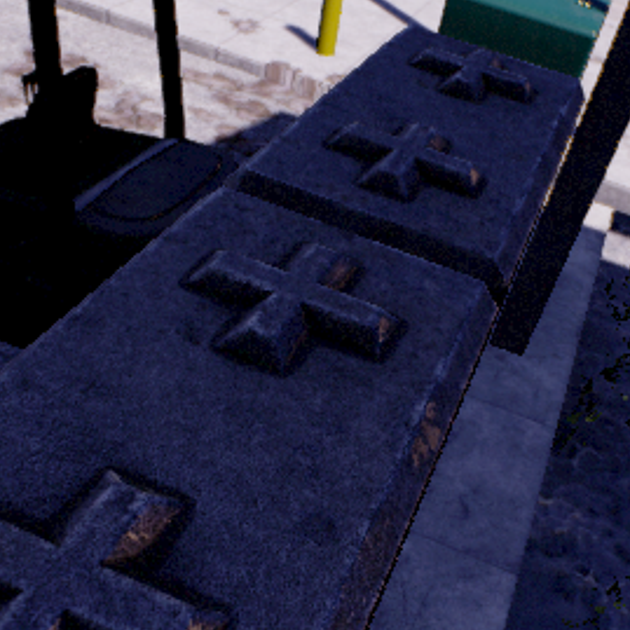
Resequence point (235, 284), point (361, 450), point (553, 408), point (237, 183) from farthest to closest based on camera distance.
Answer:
1. point (553, 408)
2. point (237, 183)
3. point (235, 284)
4. point (361, 450)

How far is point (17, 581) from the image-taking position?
1.20 metres

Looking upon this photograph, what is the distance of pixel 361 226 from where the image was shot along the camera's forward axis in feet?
8.08

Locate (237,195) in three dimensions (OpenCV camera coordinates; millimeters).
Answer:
(-233, -342, 2424)

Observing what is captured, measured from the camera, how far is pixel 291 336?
1.87 m

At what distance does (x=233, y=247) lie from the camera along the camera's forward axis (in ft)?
7.19

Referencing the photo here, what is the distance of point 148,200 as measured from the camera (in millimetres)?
3690

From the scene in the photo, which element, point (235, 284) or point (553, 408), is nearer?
point (235, 284)

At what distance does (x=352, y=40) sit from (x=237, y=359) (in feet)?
25.9

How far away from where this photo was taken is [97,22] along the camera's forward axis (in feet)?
28.3

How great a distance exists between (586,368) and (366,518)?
498cm

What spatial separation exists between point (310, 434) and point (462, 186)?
4.42 feet

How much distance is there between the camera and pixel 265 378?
177 centimetres

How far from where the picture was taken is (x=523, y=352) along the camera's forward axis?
530 centimetres

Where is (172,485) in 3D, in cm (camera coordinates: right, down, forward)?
(-28, 35, 147)

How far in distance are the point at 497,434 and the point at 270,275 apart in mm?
3030

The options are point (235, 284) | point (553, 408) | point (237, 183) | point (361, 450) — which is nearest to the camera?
point (361, 450)

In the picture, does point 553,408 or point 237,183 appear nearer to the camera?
point 237,183

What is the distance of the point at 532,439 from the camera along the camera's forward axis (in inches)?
183

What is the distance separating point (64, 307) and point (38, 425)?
2.40 meters

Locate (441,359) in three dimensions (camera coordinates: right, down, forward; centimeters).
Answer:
(33, 13, 193)

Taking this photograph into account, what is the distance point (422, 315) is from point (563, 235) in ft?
9.90
